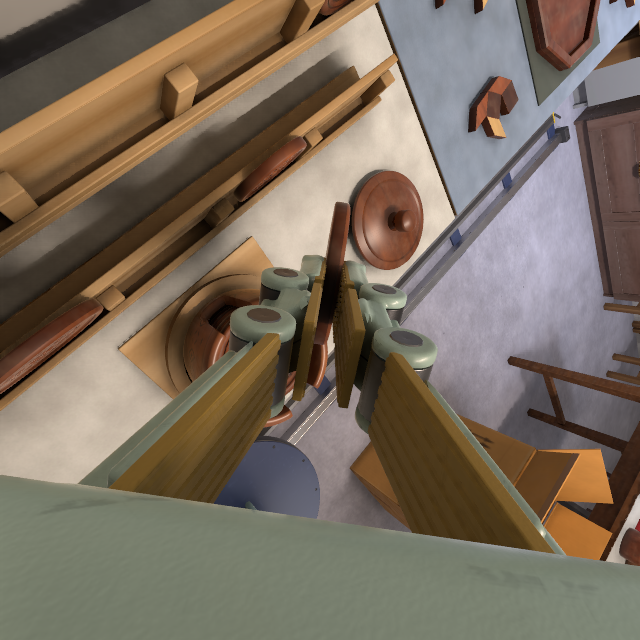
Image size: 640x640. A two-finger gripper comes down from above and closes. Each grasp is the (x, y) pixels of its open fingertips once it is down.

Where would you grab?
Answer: [[489, 72], [495, 145]]

